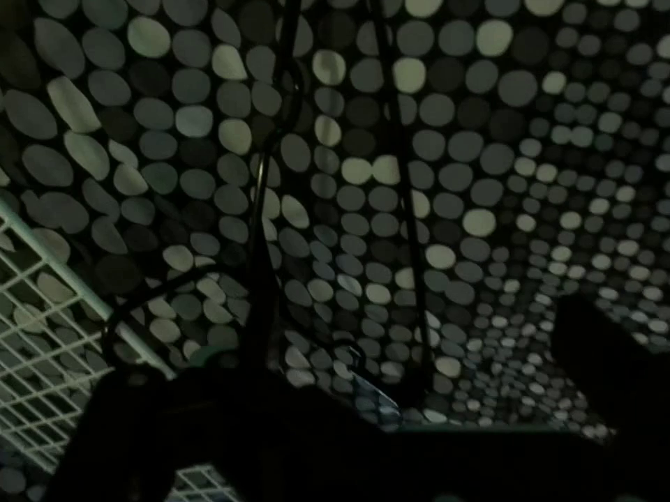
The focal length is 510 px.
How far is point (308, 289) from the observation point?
0.454 metres

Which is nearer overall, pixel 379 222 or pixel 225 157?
pixel 379 222

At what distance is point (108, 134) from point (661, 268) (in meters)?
0.426

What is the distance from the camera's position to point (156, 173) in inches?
16.74

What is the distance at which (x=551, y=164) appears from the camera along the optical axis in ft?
1.117

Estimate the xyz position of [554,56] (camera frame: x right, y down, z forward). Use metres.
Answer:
(0.130, -0.116, 0.310)

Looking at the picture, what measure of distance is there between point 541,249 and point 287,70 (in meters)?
0.220

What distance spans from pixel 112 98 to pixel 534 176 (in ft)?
1.023

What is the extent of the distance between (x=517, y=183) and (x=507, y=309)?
0.357ft

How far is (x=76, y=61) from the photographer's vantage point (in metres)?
0.370

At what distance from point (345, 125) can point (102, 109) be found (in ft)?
0.638

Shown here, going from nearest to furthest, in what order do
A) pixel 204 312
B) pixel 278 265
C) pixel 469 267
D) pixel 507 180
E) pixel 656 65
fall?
1. pixel 656 65
2. pixel 507 180
3. pixel 469 267
4. pixel 278 265
5. pixel 204 312

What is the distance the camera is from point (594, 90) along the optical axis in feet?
1.035

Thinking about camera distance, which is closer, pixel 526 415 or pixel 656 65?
pixel 656 65

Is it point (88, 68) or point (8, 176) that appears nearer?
point (88, 68)

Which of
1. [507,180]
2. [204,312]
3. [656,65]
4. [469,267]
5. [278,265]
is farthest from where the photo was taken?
[204,312]

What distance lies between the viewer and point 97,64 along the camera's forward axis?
1.215 feet

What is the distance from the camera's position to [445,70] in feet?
1.053

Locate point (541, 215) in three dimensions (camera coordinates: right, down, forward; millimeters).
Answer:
(143, -24, 360)

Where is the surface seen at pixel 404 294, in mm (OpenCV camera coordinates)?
(56, 35, 417)

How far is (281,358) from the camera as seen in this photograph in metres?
0.519

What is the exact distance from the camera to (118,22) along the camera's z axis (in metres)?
0.353

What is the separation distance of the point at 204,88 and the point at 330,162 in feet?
0.371
